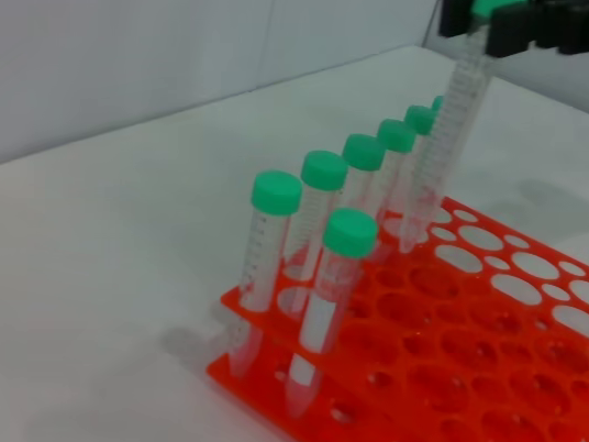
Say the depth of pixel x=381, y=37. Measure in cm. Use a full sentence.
Pixel x=381, y=37 lies at roughly 85.4 cm from the camera.
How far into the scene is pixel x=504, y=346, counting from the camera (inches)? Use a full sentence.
In camera coordinates, pixel x=504, y=346 has a depth of 13.3 in.
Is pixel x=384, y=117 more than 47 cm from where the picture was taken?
yes
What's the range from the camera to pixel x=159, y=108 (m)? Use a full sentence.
The distance between the lens and pixel x=159, y=108 is 0.552 m.
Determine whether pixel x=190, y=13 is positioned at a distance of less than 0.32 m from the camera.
no
